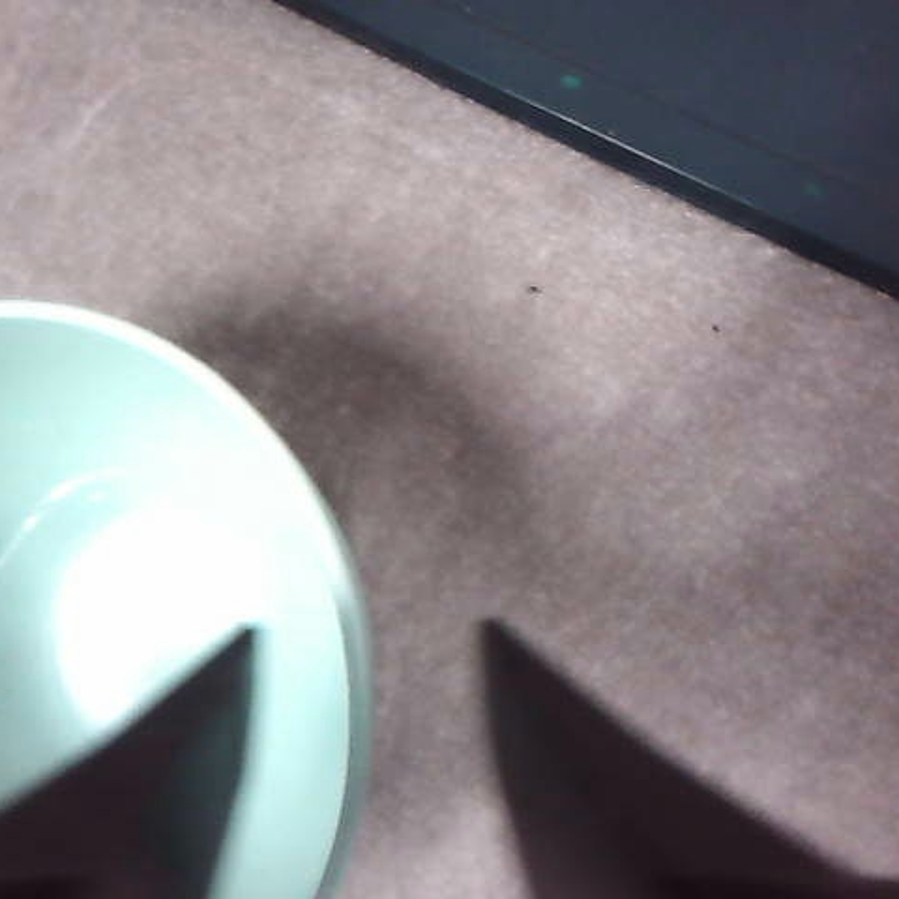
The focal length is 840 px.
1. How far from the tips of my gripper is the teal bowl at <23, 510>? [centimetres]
8.7 cm
